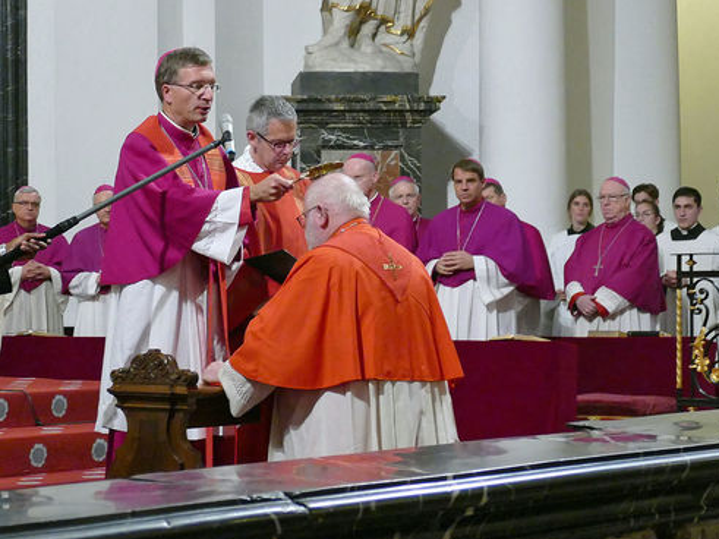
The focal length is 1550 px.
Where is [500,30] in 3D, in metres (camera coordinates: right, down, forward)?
(1.15, -1.97, 12.86)

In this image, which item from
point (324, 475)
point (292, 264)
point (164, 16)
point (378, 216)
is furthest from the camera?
point (164, 16)

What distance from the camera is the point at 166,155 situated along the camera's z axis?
5.63m

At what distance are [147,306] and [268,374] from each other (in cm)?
103

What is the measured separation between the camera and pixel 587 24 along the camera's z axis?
46.0ft

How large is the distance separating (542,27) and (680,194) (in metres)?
1.89

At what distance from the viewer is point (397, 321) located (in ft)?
16.2

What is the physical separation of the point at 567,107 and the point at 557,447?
11534mm

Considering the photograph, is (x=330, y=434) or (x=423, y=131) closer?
(x=330, y=434)

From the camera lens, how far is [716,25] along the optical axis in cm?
1904

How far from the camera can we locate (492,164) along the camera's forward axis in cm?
1290

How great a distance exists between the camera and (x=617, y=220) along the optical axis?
10.9 meters

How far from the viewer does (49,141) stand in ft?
40.9

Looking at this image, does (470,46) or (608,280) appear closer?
(608,280)

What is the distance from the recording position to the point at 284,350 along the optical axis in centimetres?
480

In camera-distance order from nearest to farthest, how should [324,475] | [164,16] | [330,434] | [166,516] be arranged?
[166,516] < [324,475] < [330,434] < [164,16]

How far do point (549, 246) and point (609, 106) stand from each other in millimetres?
2269

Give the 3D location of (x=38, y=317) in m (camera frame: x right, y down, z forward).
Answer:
(-2.30, 0.34, 11.03)

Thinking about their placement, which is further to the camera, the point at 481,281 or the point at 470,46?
the point at 470,46

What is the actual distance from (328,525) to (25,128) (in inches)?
432

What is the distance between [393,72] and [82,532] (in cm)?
1023

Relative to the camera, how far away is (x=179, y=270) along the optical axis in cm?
570

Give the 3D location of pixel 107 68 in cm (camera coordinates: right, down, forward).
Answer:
(-205, -164, 1249)
